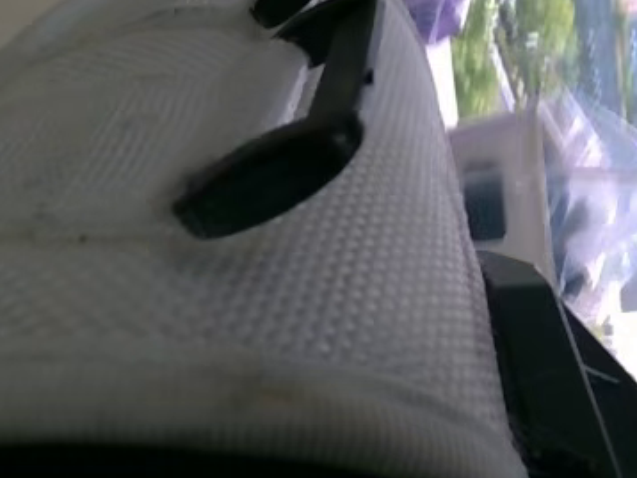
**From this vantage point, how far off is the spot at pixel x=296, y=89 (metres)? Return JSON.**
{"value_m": 0.078}

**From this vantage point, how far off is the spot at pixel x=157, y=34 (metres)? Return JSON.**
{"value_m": 0.102}

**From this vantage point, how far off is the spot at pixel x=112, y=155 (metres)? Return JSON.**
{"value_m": 0.073}

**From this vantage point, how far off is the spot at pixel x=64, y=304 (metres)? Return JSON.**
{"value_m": 0.066}

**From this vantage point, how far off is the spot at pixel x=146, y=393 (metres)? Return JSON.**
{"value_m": 0.060}

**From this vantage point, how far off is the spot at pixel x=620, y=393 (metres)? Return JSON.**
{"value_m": 0.061}

